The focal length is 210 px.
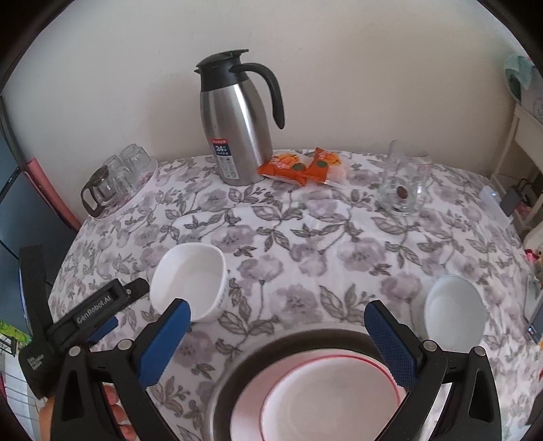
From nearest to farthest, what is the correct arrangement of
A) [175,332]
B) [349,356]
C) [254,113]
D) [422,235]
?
[175,332], [349,356], [422,235], [254,113]

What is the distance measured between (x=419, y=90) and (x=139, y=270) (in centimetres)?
71.7

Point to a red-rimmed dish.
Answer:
[325, 397]

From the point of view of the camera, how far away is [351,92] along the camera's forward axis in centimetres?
35.8

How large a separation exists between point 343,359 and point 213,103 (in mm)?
406

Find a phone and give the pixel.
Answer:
[536, 322]

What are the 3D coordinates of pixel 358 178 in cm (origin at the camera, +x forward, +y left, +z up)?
(39.4, -17.2, 12.4)

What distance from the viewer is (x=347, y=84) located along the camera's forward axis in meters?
0.346

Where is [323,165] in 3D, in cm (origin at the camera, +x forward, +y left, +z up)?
(37.0, -9.1, 13.9)

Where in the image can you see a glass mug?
(403,183)

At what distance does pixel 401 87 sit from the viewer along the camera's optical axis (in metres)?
0.311

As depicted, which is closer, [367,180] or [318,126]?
[367,180]

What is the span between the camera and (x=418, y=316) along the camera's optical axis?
227 millimetres

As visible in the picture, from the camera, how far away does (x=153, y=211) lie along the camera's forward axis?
1.414ft

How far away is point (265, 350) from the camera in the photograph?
0.625 ft

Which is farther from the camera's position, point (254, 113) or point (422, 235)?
point (254, 113)

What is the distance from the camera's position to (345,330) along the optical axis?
0.190 metres

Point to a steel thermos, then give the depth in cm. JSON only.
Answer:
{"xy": [237, 129], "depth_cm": 33.4}

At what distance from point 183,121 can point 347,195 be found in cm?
47.1

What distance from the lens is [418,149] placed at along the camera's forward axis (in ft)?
1.367

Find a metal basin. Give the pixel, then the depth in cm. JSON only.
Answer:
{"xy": [231, 383], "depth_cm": 17.2}

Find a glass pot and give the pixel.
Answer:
[103, 188]

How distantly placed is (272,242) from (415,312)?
0.247 metres
